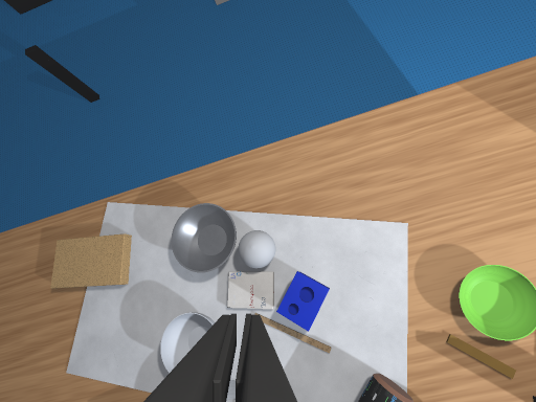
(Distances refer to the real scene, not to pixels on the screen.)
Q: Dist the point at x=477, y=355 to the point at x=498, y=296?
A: Around 80 millimetres.
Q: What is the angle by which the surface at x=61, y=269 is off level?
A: Around 0°.
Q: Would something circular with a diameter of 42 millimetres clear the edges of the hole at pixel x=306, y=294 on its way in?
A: No.
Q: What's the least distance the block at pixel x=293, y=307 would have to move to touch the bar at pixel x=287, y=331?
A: Around 14 millimetres.
